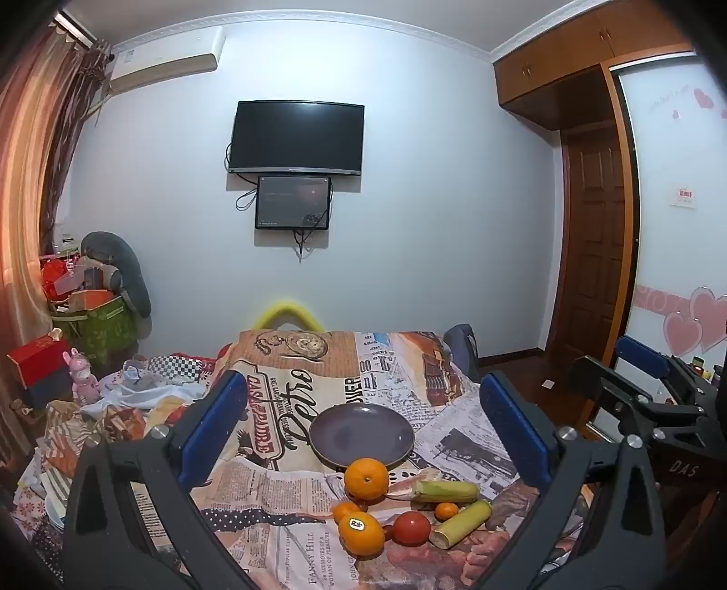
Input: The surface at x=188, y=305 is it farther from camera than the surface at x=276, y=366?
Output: yes
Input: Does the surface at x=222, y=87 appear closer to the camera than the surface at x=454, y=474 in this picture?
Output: no
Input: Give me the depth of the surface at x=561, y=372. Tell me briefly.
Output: The camera is separated from the surface at x=561, y=372 by 1.84 metres.
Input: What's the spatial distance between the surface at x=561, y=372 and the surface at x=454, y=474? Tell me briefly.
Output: Measured in 3D, the distance from the surface at x=561, y=372 to the surface at x=454, y=474 is 2.12 metres.
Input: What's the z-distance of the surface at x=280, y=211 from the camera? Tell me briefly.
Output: The range from the camera to the surface at x=280, y=211 is 1.38 metres.
